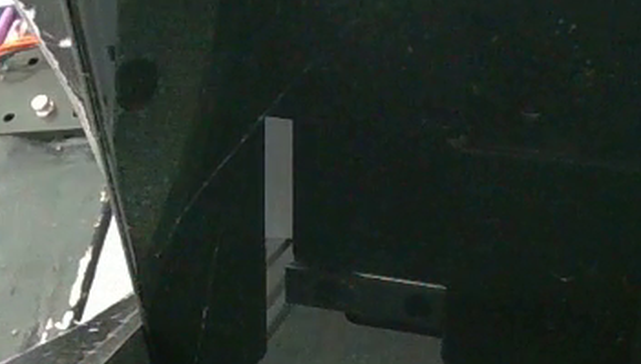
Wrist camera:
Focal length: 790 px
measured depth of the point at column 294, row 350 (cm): 10.9
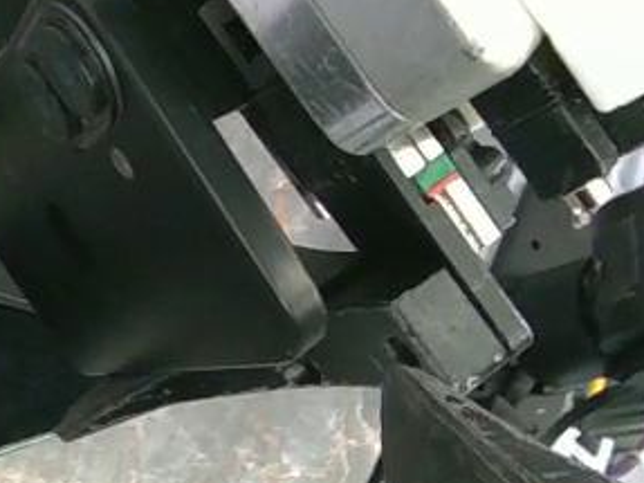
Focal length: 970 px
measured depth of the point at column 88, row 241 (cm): 18.1
